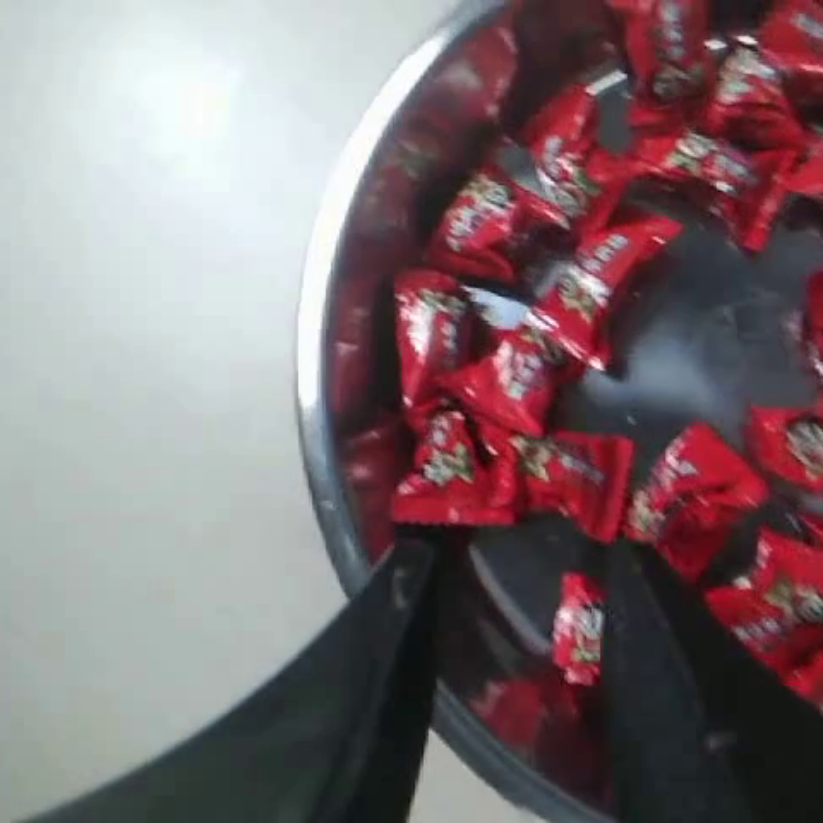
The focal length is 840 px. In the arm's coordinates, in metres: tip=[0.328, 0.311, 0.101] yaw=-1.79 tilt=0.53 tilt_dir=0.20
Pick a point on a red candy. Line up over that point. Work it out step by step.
Red candy: at (571, 312)
Where the gripper would land: (611, 548)
Error right in the image ≈ -0.011 m
Error up in the image ≈ 0.064 m
Image right, in the arm's axes = (cos(yaw), sin(yaw)) = (cos(-1.79), sin(-1.79)) = (-0.217, -0.976)
Image up, in the arm's axes = (-sin(yaw), cos(yaw)) = (0.976, -0.217)
Move = error right · image right + error up · image up = -0.011 · (-0.217, -0.976) + 0.064 · (0.976, -0.217) = (0.065, -0.003) m
Goal = tip + move = (0.328, 0.311) + (0.065, -0.003) = (0.393, 0.308) m
Length of the move = √(0.065² + (-0.003)²) = 0.065 m
Lined up before the move (within 0.02 m)? 0.065 ≥ 0.02, so no
